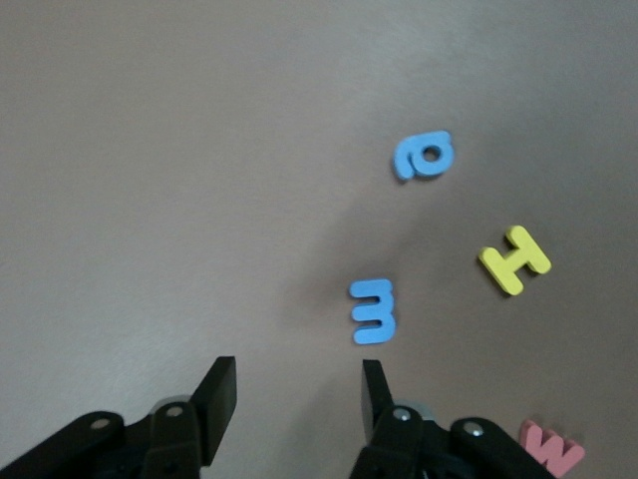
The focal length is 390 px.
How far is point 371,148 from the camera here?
0.743 feet

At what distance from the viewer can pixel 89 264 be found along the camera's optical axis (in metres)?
0.231

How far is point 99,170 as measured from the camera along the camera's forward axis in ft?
0.751

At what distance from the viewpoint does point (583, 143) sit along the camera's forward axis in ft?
0.738

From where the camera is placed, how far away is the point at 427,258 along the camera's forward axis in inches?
9.00

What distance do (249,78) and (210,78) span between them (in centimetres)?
2.3

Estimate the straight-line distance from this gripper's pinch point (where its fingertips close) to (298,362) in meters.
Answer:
0.068

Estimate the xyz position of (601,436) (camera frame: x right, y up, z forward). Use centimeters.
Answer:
(16.9, -11.6, 23.1)

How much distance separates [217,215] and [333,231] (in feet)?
0.227

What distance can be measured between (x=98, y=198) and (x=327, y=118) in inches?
5.69

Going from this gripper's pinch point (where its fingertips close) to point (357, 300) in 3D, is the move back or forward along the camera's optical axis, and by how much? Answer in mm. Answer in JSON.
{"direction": "forward", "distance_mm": 66}

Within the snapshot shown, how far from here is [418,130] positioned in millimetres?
226

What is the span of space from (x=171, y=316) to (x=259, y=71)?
6.08 inches

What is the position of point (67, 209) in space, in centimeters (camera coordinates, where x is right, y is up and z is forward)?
(-15.3, 2.1, 23.0)

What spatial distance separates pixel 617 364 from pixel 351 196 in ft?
0.619

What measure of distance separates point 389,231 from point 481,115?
87 mm

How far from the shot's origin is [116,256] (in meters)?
0.230

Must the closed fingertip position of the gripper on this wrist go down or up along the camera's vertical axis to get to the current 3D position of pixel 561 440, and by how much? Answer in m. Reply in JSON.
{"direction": "down", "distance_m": 0.053}

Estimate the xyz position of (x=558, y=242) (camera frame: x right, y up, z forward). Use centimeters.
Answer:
(14.0, 0.0, 22.7)

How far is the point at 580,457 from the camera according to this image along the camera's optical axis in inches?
8.85

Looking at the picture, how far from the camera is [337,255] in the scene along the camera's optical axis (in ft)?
0.752

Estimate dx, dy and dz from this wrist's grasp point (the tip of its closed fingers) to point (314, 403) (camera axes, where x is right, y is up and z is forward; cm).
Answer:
(0.6, -3.4, 6.8)
